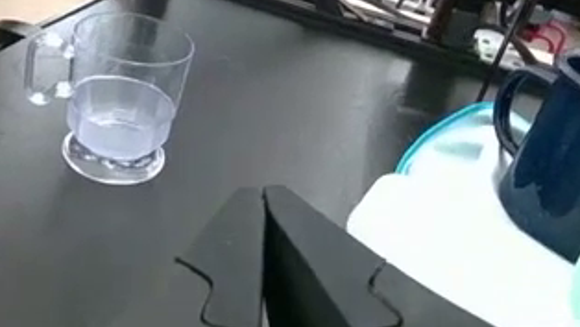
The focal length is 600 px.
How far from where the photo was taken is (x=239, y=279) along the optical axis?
0.228 feet

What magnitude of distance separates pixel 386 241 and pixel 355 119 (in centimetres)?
19.2

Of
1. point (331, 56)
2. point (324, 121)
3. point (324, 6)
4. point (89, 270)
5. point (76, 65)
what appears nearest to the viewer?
point (89, 270)

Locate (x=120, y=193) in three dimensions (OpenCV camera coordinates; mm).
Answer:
(-102, 18, 351)

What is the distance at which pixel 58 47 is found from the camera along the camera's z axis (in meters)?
0.322

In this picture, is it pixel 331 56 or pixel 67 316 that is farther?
pixel 331 56

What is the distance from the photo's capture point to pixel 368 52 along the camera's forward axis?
2.203 feet

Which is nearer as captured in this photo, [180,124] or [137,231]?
[137,231]

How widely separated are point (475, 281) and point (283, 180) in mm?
143

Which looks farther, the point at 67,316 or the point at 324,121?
the point at 324,121

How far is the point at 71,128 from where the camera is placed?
35.4 centimetres

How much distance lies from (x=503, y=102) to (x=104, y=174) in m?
0.261

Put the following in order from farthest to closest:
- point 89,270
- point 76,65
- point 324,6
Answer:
point 324,6
point 76,65
point 89,270

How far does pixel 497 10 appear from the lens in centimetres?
69.7

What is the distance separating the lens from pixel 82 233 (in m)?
0.314

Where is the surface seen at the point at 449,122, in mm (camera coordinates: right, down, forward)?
(114, -31, 451)

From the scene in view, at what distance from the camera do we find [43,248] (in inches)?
11.69

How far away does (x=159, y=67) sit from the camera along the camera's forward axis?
1.062 ft

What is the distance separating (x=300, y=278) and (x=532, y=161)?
302mm

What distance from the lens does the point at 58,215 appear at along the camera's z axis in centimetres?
32.0

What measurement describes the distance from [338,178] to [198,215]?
11.8 centimetres

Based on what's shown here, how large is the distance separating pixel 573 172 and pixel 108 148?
255 mm

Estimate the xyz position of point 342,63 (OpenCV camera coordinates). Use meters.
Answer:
(0.052, -0.103, 0.620)
